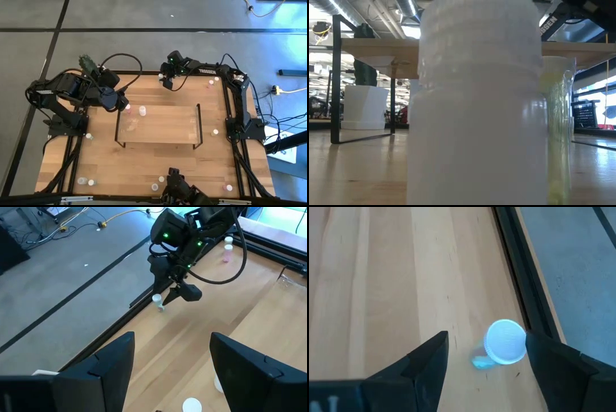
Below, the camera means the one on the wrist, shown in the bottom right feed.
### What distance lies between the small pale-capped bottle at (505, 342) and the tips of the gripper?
0.8 cm

